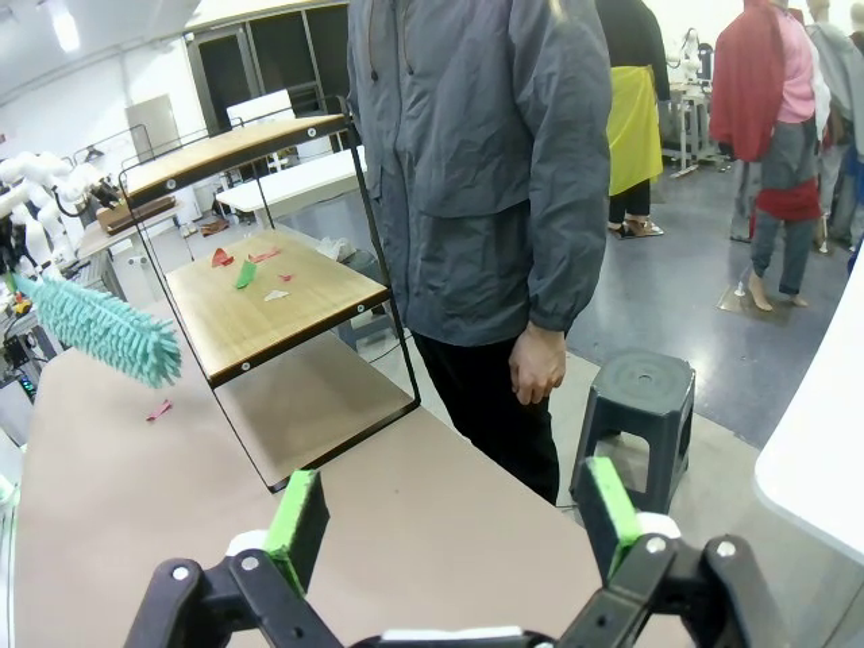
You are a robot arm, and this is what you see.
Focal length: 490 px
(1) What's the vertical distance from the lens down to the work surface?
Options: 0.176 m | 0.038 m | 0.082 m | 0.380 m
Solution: 0.380 m
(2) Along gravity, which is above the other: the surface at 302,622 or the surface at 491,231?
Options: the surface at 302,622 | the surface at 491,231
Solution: the surface at 302,622
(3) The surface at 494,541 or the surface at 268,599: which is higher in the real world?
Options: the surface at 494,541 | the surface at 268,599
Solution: the surface at 268,599
